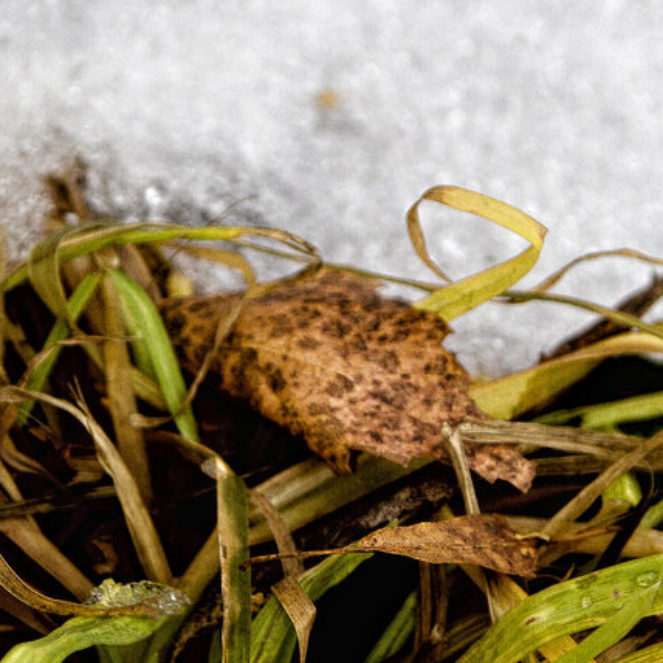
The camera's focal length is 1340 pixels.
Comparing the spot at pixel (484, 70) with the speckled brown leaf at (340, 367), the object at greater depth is the spot at pixel (484, 70).
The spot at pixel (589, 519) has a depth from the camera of 8.5 inches.
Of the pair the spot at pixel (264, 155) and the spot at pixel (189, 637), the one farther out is the spot at pixel (264, 155).
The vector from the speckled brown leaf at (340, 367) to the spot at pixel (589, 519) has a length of 1.9 inches.
